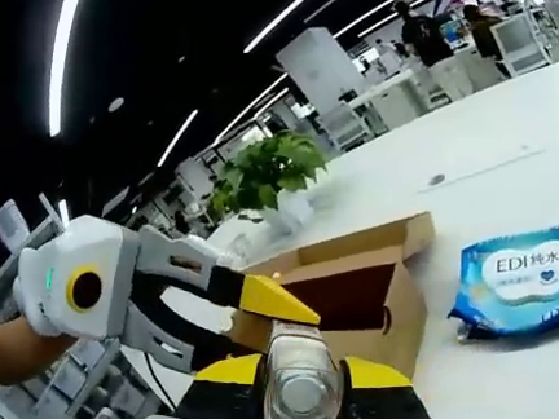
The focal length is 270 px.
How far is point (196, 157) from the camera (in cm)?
540.8
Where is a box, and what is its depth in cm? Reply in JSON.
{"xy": [355, 278], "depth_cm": 32.4}
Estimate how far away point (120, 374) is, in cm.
169.0
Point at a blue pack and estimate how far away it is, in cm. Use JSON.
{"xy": [532, 282], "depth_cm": 19.2}
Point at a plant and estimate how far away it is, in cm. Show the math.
Location: (285, 159)
Edge pixels: (209, 210), (313, 143)
Size in the image = sqrt((313 - 209)^2 + (210 - 143)^2) = 124 px
Actual size ≈ 37.0 cm
Distance from the camera = focal length * actual size / size in the image = 270 * 37.0 / 124 = 80.6 cm
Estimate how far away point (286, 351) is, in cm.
11.0
